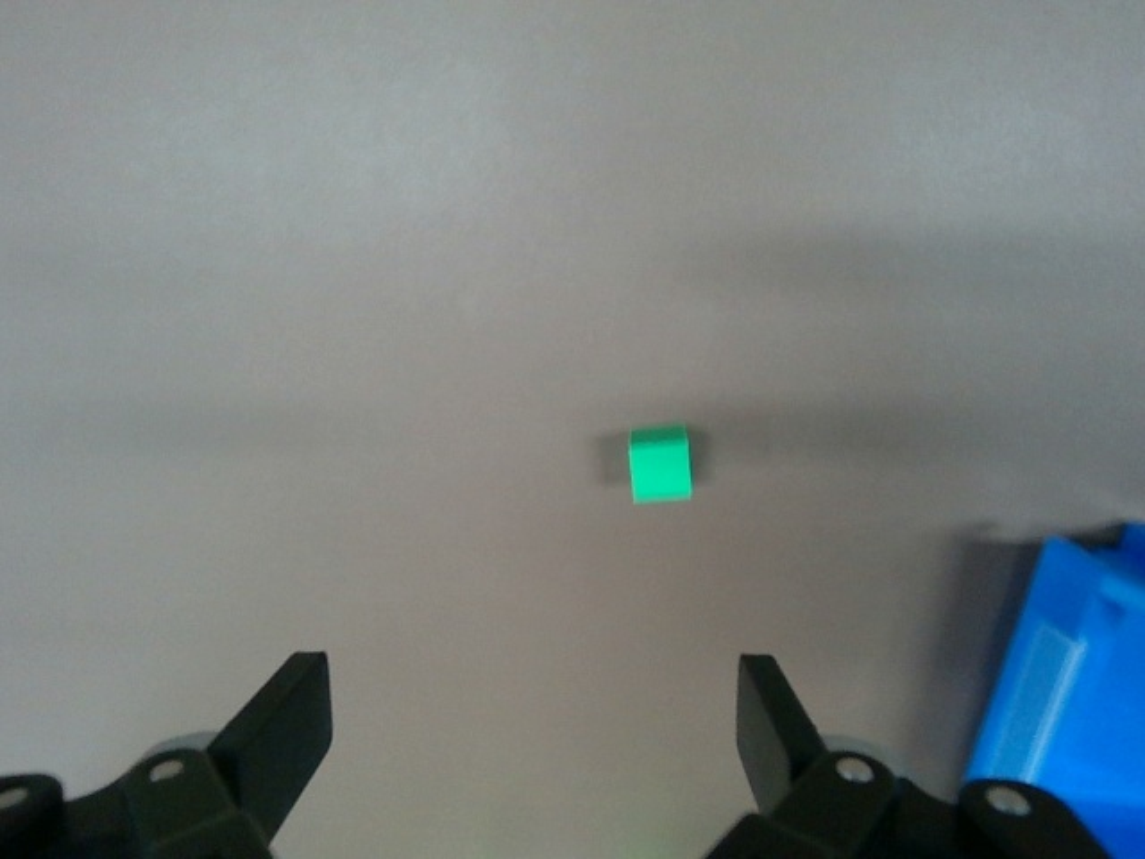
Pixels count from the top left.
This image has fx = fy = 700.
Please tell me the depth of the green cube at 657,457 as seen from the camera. 417 mm
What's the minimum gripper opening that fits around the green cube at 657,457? 35 mm
